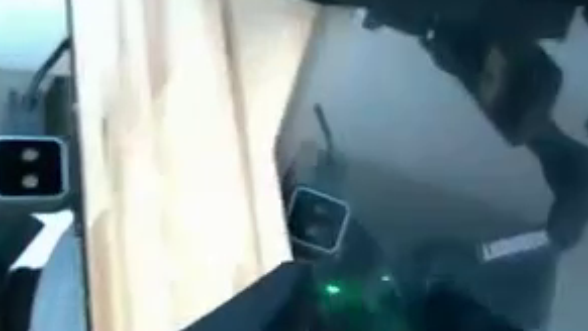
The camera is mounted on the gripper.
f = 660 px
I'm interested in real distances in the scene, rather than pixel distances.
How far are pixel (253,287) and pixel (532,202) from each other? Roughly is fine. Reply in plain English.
I'd say 6 centimeters.
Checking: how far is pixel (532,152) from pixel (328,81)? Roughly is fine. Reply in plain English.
9 centimeters or so.
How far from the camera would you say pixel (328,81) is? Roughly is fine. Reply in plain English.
19 centimeters from the camera.
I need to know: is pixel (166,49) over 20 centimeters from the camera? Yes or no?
yes
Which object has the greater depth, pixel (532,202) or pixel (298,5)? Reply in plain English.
Pixel (298,5) lies farther out.
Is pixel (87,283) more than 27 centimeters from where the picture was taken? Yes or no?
yes
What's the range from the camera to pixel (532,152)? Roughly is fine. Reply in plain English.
The depth is 12 centimeters.
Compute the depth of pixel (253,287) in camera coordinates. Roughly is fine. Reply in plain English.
9 centimeters, roughly.
